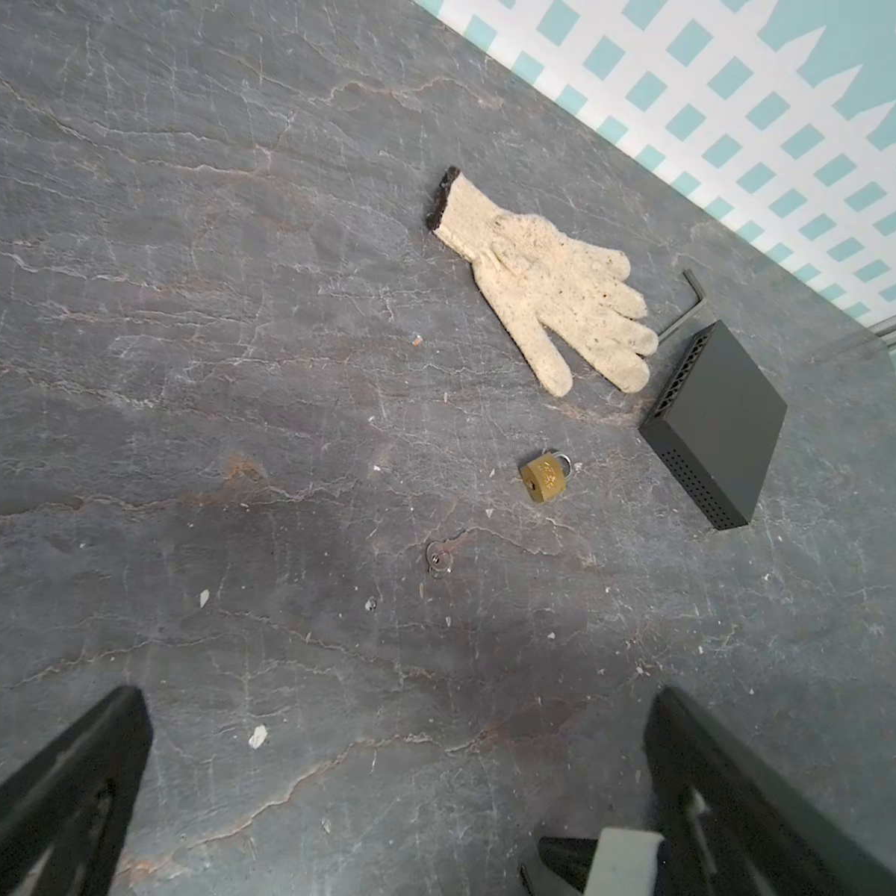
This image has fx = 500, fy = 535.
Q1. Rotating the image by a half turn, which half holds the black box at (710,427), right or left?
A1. left

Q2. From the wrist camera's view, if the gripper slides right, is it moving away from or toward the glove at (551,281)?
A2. toward

